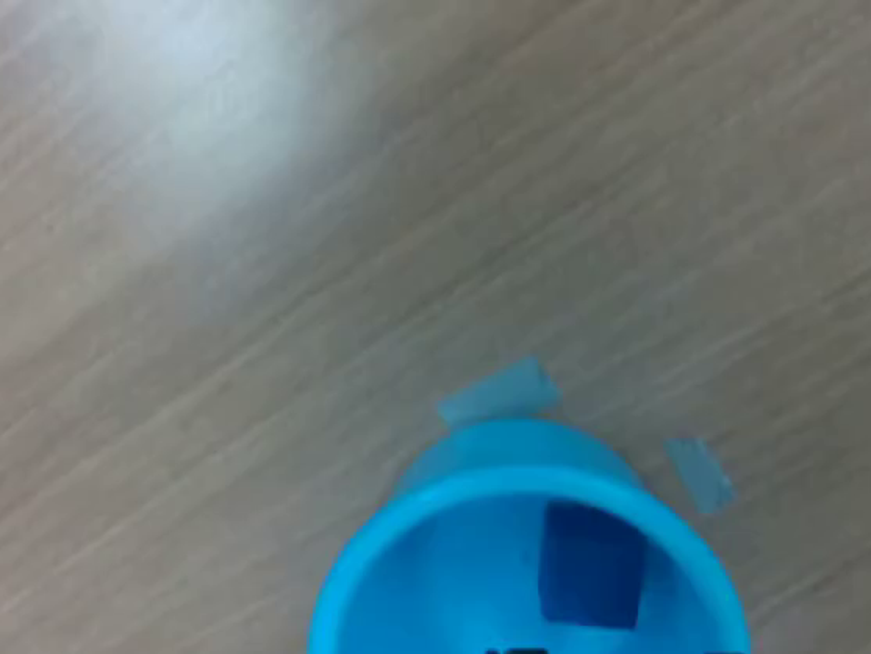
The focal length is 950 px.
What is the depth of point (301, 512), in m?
0.293
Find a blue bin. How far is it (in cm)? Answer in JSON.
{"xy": [435, 590], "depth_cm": 28.8}
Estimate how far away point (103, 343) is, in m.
0.285
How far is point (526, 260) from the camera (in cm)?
27.2
